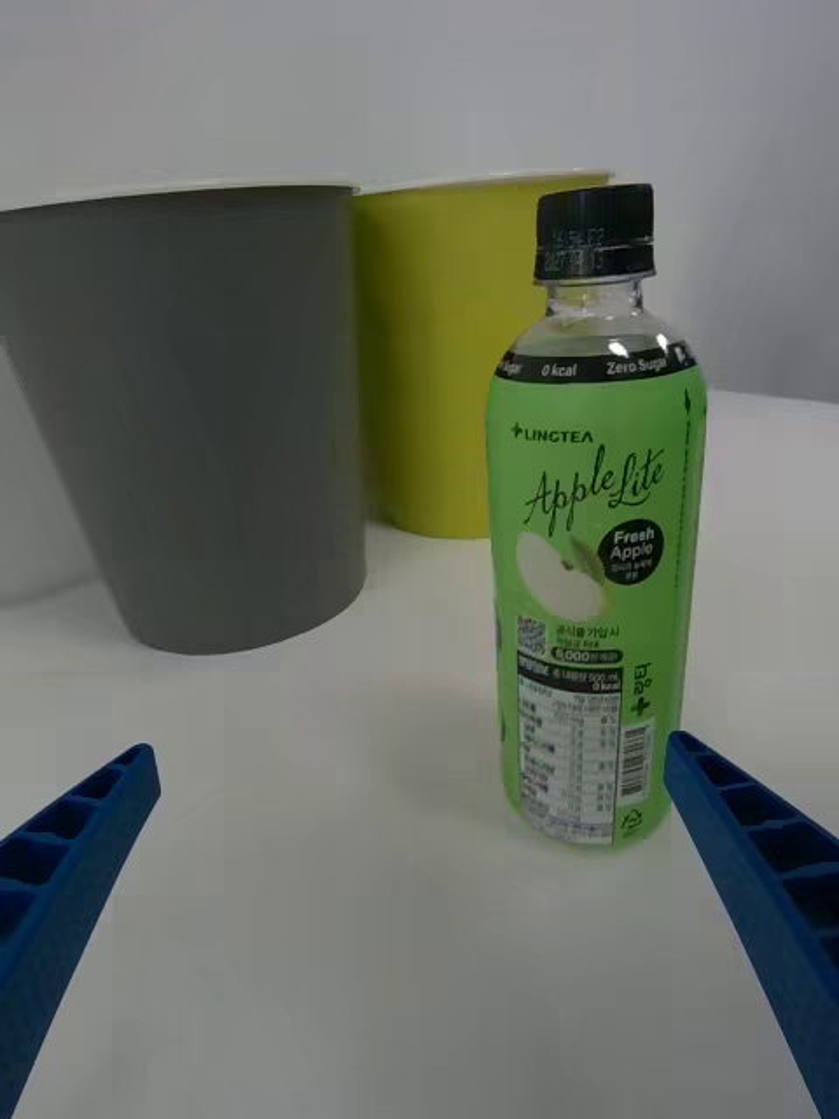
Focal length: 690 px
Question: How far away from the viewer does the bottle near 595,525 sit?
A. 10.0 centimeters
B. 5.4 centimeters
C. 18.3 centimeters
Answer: C

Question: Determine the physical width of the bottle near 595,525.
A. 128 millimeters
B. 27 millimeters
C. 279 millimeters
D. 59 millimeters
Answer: D

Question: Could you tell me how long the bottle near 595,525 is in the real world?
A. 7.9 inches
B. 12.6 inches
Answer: A

